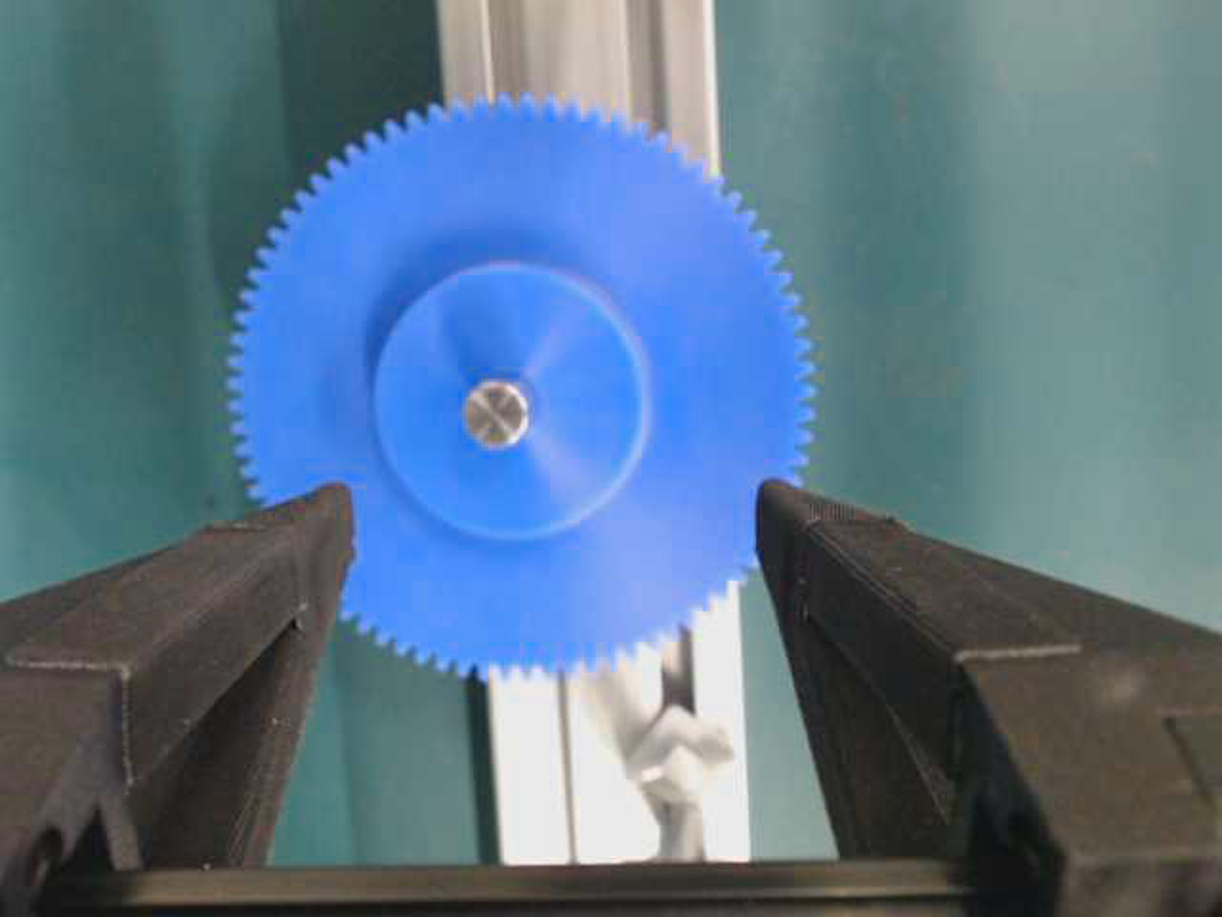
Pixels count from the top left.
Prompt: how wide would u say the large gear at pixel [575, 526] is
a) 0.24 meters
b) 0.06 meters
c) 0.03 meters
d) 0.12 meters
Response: d) 0.12 meters

